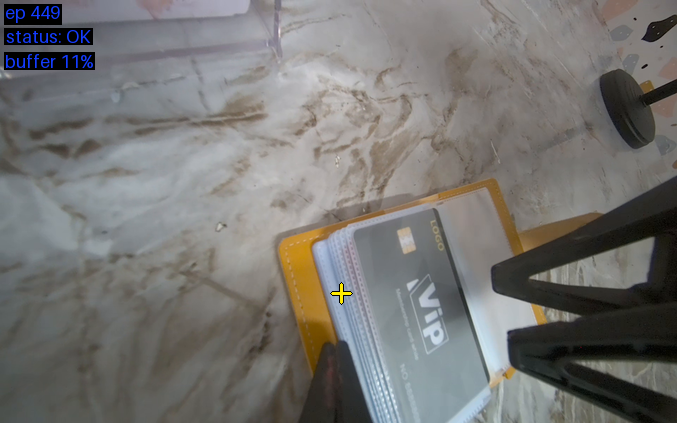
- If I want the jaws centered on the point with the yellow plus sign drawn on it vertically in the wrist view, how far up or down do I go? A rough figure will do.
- up: 2 cm
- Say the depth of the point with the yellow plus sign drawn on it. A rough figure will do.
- 10 cm
